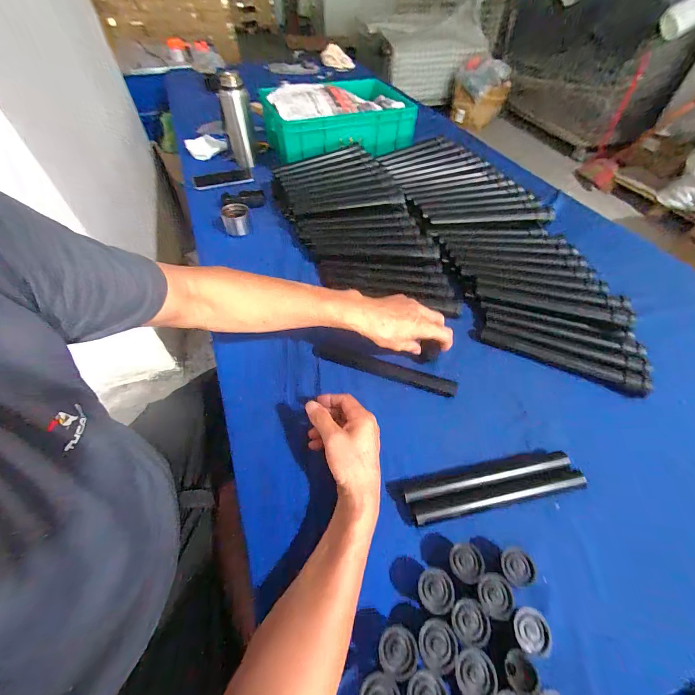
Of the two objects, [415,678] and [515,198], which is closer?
[415,678]

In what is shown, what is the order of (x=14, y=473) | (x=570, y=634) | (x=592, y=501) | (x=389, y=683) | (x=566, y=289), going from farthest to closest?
1. (x=566, y=289)
2. (x=592, y=501)
3. (x=570, y=634)
4. (x=389, y=683)
5. (x=14, y=473)

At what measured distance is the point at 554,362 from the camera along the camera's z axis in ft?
1.72

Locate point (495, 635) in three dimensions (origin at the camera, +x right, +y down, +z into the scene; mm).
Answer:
(138, 269, 300)

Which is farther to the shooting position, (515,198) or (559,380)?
(515,198)

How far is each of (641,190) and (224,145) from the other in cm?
247.1

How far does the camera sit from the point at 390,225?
2.279 feet

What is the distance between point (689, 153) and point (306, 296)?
2.75 meters

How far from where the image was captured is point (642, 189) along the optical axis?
2.00 m

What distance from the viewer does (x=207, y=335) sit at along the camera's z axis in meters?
1.38

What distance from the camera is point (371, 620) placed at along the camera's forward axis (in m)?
0.33

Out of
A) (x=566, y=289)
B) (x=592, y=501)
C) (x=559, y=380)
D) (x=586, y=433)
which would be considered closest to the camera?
(x=592, y=501)

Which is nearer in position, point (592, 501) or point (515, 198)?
point (592, 501)

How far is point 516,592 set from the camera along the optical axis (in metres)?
0.32

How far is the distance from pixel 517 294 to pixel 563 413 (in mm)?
223

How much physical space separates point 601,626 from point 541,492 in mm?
127

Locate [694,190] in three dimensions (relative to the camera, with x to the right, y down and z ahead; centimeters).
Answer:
(194.9, -88.1, 180.2)

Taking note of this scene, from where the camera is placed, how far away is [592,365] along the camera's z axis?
0.51 metres

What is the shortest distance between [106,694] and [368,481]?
0.25 metres

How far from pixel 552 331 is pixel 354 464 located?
1.394ft

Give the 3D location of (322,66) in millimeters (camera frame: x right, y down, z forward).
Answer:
(-119, -1328, 1516)

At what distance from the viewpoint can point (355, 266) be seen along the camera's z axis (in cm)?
66.1

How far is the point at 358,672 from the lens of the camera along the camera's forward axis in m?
0.30
